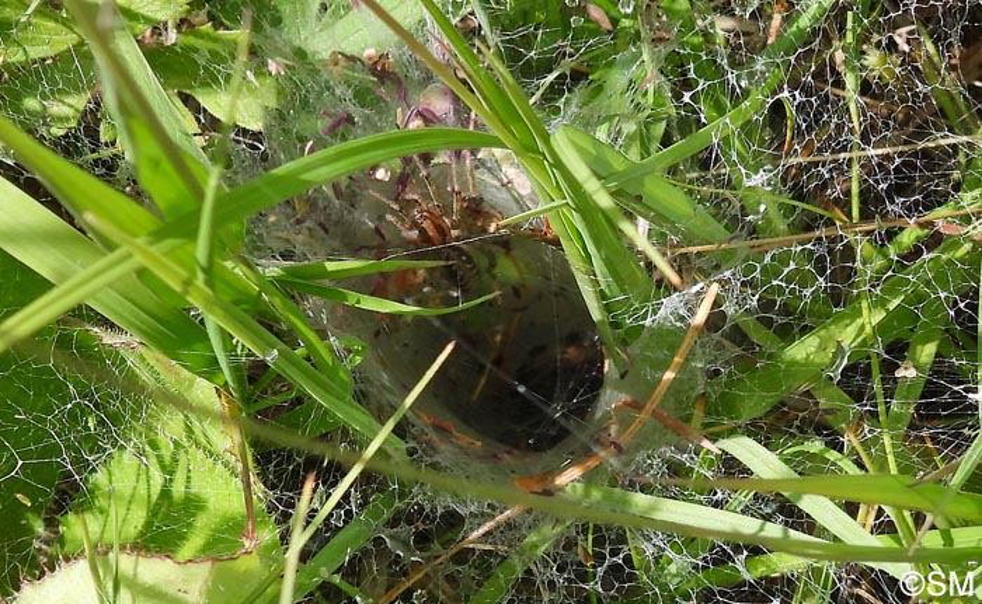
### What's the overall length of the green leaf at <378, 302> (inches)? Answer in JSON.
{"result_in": 1.3}

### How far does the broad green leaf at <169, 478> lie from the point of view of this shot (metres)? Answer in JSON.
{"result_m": 0.234}

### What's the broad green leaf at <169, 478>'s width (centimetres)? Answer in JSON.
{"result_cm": 3.2}

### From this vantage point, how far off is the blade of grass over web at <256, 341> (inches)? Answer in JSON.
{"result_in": 7.0}

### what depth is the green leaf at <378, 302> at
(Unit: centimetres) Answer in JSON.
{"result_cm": 20.6}

